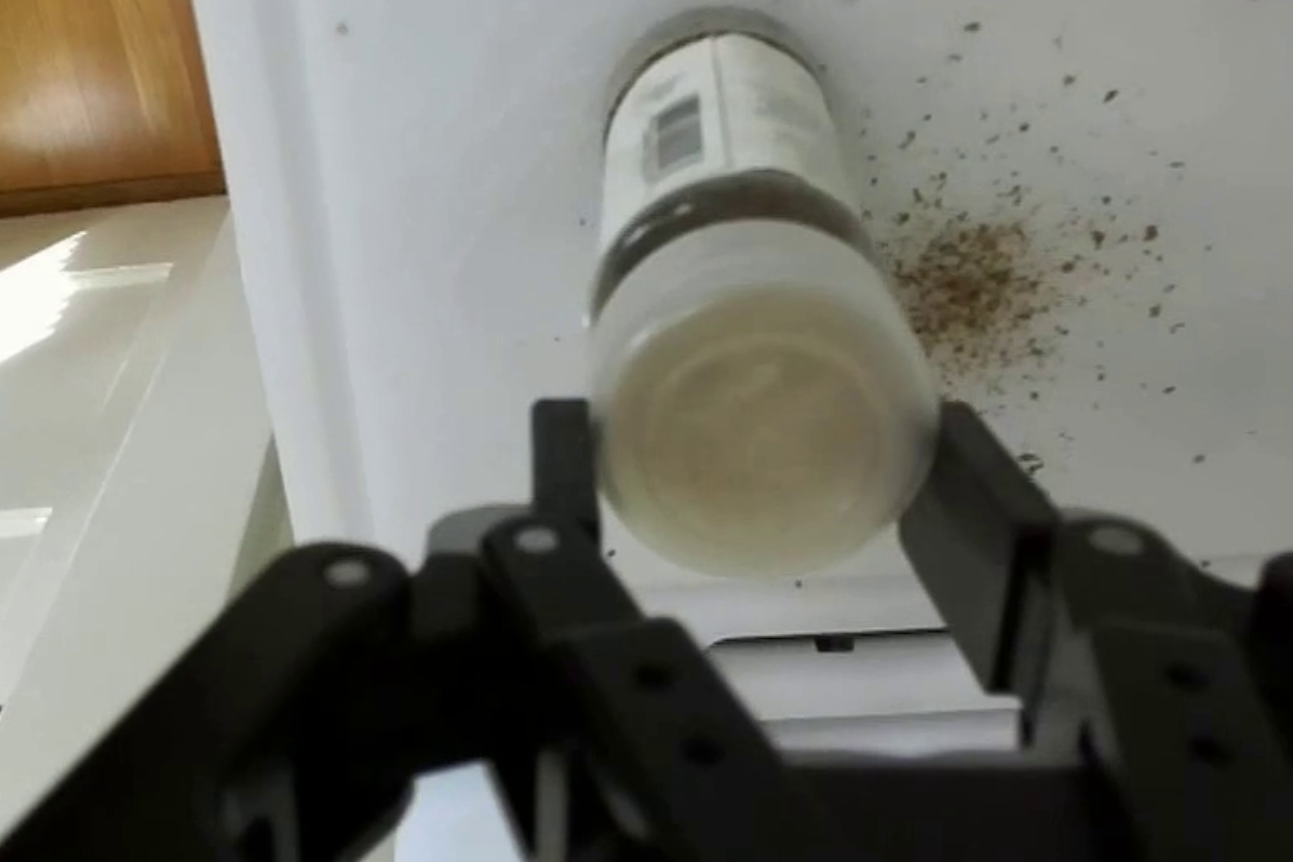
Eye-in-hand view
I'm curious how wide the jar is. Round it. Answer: 4 cm
